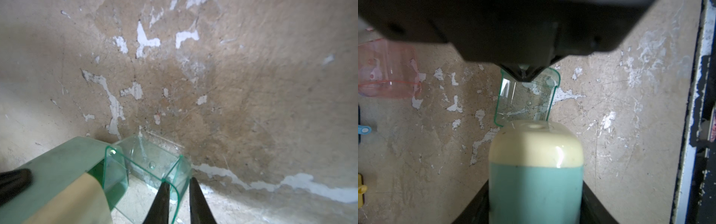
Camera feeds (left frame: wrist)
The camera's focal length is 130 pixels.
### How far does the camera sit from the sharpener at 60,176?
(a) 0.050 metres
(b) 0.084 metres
(b)

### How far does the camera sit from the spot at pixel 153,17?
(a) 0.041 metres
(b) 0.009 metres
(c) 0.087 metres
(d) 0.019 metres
(c)

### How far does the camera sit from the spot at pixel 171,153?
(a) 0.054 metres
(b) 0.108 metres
(b)

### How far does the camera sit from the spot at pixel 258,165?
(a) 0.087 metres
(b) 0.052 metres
(a)

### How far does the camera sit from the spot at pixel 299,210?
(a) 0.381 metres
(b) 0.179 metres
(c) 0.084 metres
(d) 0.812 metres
(c)

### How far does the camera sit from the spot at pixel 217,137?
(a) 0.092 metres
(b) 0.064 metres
(a)

